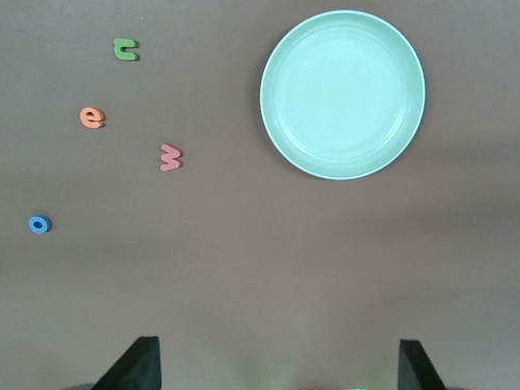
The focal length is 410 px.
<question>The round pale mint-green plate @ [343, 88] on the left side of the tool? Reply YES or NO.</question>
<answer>NO.</answer>
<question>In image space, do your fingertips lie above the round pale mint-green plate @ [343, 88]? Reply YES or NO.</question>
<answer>NO.</answer>
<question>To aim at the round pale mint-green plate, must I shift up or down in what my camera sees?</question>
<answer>Up.</answer>
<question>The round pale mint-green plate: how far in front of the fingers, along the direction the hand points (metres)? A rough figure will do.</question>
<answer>0.35 m.</answer>
